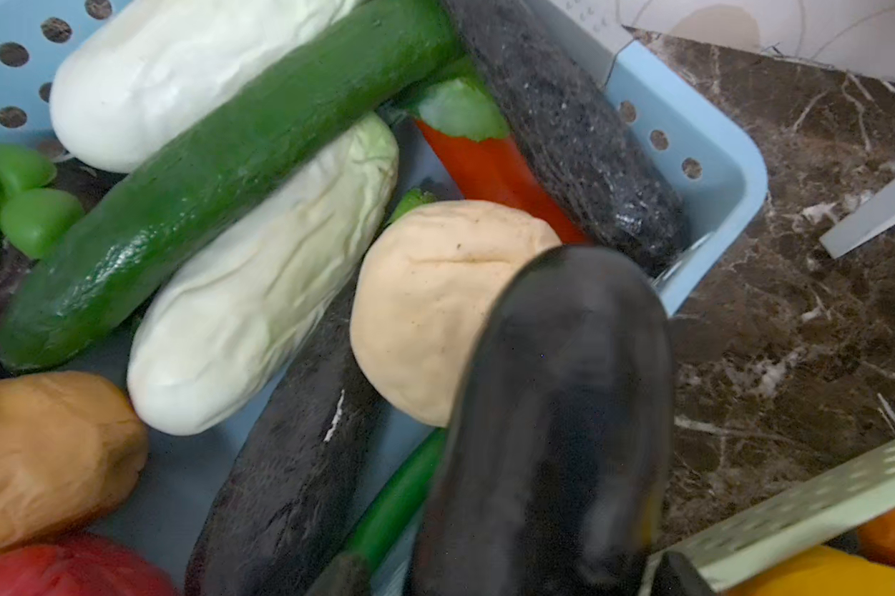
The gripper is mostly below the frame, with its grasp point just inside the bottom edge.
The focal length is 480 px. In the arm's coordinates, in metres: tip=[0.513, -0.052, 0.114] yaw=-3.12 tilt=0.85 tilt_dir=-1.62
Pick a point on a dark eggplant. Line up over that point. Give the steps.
Dark eggplant: pixel (548, 446)
Going straight down, the gripper lands at: (503, 587)
Error right in the picture: about 0.004 m
Error up in the picture: about 0.021 m
Picture right, in the arm's axes = (cos(yaw), sin(yaw)) = (cos(-3.12), sin(-3.12)) = (-1.000, -0.022)
Picture up, in the arm's axes = (-sin(yaw), cos(yaw)) = (0.022, -1.000)
Move = error right * picture right + error up * picture up = 0.004 * (-1.000, -0.022) + 0.021 * (0.022, -1.000) = (-0.004, -0.021) m
Target = tip + move = (0.513, -0.052) + (-0.004, -0.021) = (0.509, -0.073) m
Length of the move = sqrt((-0.004)^2 + (-0.021)^2) = 0.021 m
Already lined up (within 0.02 m)? 0.021 >= 0.02, so no
